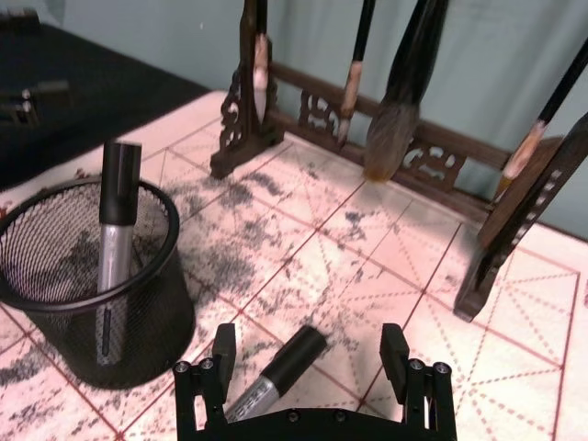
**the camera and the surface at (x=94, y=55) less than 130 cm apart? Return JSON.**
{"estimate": true}

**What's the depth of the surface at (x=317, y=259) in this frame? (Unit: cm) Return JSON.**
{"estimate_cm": 29.4}

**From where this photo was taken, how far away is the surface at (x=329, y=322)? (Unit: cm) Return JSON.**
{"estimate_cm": 25.6}

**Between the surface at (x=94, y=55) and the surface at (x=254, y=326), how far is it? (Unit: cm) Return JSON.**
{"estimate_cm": 51.8}

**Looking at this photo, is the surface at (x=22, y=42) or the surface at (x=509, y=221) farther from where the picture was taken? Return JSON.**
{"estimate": "surface at (x=22, y=42)"}

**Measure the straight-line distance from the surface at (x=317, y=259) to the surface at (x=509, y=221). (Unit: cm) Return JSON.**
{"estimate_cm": 14.0}

